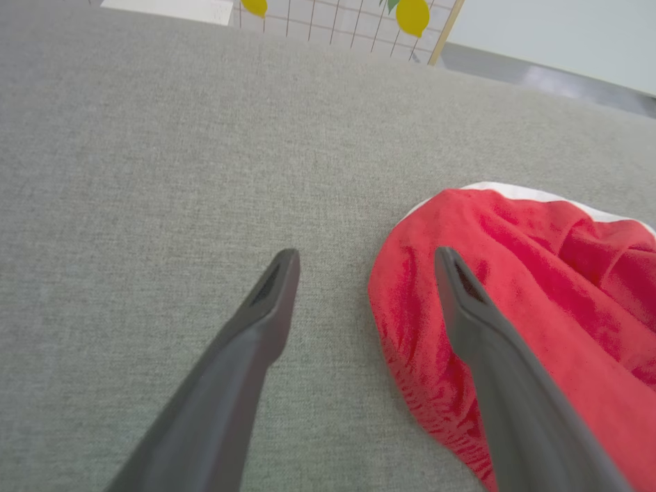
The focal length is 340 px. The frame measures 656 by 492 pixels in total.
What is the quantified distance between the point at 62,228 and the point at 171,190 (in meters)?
0.049

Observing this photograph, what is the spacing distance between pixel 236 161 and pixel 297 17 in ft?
2.231

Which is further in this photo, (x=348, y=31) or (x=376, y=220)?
(x=348, y=31)

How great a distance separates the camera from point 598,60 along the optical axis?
97.1cm

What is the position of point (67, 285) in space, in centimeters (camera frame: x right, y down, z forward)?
(-10.9, 1.6, 14.8)

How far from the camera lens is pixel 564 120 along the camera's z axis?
0.315m

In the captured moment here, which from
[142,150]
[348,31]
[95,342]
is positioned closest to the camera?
[95,342]

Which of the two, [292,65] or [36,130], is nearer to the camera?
[36,130]

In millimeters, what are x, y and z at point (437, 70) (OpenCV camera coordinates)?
(104, -167, 308)

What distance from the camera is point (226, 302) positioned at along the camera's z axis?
15.6 centimetres

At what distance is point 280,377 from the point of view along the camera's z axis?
0.480 feet

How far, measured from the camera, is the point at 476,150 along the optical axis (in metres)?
0.248

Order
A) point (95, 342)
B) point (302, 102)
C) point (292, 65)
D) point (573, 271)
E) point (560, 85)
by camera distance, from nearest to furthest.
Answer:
point (95, 342), point (573, 271), point (302, 102), point (292, 65), point (560, 85)

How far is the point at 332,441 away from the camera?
140 mm

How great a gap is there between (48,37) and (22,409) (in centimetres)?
23.2

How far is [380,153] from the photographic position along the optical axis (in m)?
0.224

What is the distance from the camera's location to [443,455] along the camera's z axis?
14.4 cm

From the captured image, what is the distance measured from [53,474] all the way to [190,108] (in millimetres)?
187

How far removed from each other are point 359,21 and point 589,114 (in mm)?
560

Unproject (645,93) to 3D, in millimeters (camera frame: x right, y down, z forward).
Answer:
(1138, -547, 1082)

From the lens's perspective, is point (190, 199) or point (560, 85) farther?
point (560, 85)

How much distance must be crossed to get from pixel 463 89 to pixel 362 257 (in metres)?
0.220

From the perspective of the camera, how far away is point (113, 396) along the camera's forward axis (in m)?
0.133
